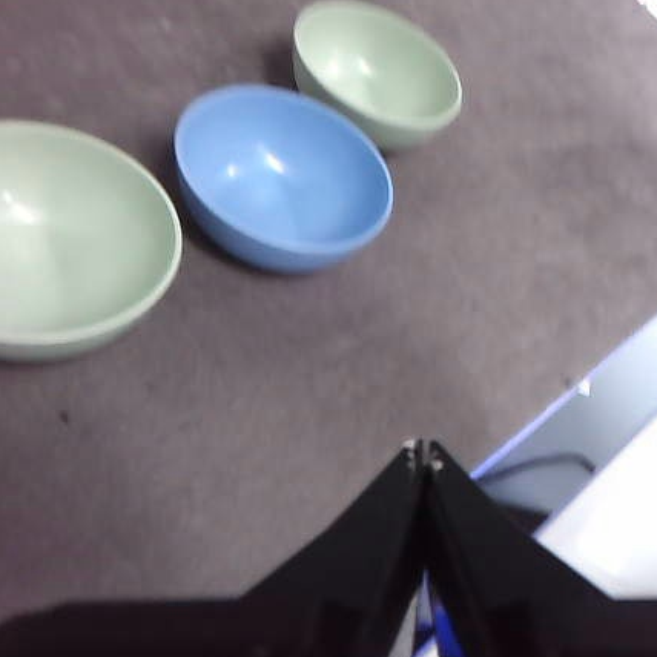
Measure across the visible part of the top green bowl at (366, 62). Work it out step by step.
Actual span ≈ 14.0 cm
Edges: (299, 15), (448, 123)
Span in the image = √((448 − 299)² + (123 − 15)²) = 184 px
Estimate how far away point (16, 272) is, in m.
0.374
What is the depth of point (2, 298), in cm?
36.4
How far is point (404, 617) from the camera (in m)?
0.106
